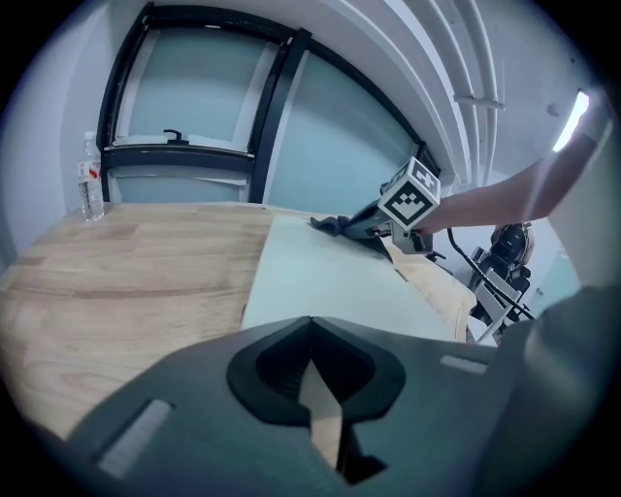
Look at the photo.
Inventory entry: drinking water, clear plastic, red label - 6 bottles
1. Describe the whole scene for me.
A wide fisheye view looks across a wooden tabletop with a flat white board on it and a clear bottle at the far left. On the right, an arm reaches in with a device that carries a cube with black-and-white markers, next to some dark fabric. Behind the table are frosted panes in dark frames, and pipes run along the ceiling.
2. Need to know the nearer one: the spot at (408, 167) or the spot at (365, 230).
The spot at (408, 167)
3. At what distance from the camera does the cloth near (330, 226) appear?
About 0.335 m
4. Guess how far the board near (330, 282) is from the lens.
About 0.166 m
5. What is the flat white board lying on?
The flat white board is lying on the wooden tabletop.
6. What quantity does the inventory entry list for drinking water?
The entry lists 6 bottles of drinking water.
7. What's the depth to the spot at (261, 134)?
About 0.633 m
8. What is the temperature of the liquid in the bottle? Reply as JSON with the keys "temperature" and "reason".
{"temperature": null, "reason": "A photo can't show how warm or cold the liquid is."}
